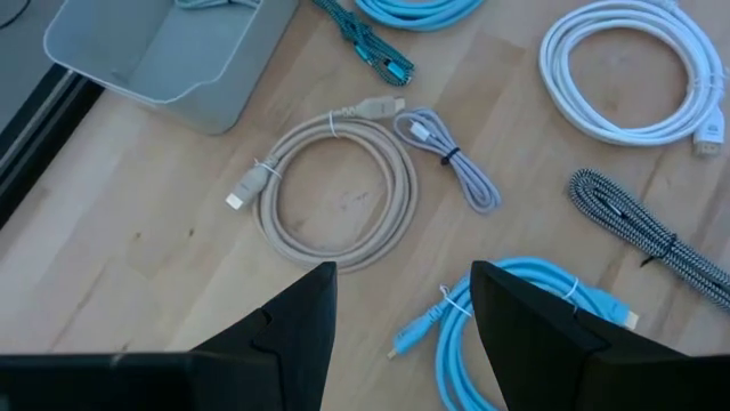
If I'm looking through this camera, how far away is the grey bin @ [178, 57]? 37.0 centimetres
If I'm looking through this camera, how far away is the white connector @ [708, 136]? 29.9 centimetres
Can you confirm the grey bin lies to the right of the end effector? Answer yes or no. no
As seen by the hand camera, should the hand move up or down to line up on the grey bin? up
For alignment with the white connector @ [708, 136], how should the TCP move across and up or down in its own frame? right 26.8 centimetres; up 0.9 centimetres
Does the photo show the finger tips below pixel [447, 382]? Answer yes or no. no
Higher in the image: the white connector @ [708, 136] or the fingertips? the white connector @ [708, 136]
